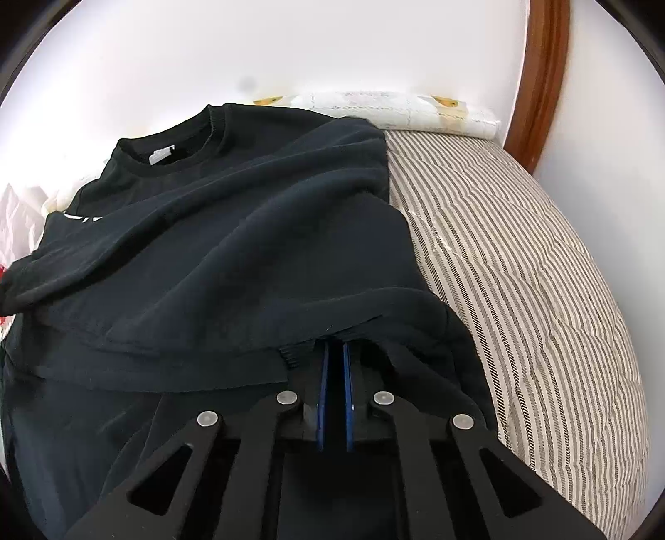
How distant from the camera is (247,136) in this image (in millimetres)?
262

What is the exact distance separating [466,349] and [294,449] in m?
0.100

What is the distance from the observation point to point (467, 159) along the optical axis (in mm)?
275

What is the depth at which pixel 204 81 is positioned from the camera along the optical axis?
252 millimetres

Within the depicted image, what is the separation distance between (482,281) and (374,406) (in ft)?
0.452

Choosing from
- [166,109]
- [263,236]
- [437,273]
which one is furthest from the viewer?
[166,109]

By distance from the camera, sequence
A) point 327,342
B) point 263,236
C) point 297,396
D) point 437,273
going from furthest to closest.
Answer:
point 437,273 → point 263,236 → point 327,342 → point 297,396

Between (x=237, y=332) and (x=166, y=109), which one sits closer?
(x=237, y=332)

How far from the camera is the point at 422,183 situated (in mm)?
234

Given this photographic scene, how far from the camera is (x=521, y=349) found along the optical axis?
133 mm

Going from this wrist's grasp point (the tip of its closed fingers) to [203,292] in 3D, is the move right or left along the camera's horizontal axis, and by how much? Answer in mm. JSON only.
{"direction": "left", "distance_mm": 71}

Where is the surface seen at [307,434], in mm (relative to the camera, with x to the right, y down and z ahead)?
(-8, 44, 65)

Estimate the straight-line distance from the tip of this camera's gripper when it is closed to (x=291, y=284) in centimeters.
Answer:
4.3

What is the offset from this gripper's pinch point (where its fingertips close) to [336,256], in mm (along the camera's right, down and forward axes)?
(-1, -51, 12)

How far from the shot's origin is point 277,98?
0.297 metres

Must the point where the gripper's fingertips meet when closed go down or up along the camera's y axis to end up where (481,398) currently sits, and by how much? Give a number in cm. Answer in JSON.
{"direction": "down", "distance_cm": 2.2}

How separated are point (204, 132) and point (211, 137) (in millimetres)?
29

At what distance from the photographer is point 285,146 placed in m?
0.254

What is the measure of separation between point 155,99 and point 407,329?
0.462 m

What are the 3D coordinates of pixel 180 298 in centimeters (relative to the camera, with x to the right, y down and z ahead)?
(-8.4, 0.8, 12.0)

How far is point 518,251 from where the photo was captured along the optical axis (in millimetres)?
182

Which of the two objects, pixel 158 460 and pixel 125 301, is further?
pixel 125 301

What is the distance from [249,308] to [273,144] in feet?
0.729

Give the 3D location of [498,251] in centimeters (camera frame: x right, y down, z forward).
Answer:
(13.5, -2.7, 18.1)

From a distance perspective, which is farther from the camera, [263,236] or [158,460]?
[263,236]

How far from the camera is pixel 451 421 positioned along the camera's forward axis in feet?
0.207

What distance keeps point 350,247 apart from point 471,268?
9.7 centimetres
